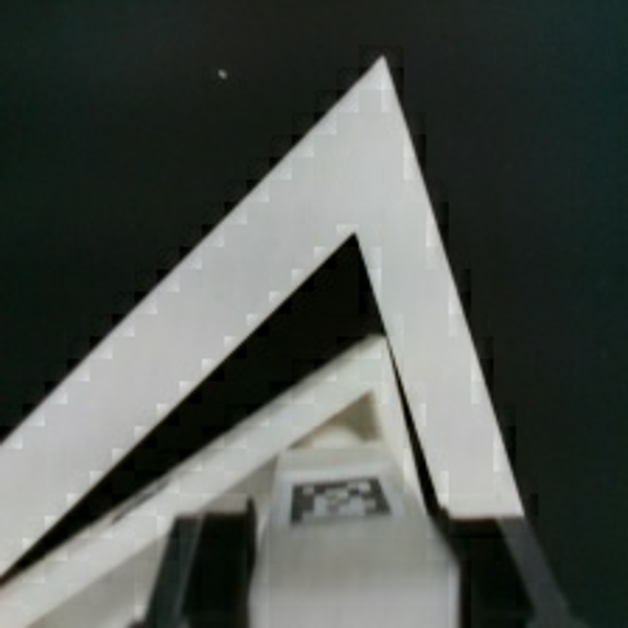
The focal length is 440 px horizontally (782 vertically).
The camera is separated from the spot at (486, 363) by 152 millimeters.
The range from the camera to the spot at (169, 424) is 137 millimeters.
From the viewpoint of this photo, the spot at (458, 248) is 151 millimeters away.
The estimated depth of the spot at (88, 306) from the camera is 162 millimeters.
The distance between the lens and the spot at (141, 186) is 158 millimeters.
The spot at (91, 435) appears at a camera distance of 133 millimeters.
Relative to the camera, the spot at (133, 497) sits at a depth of 142 millimeters.
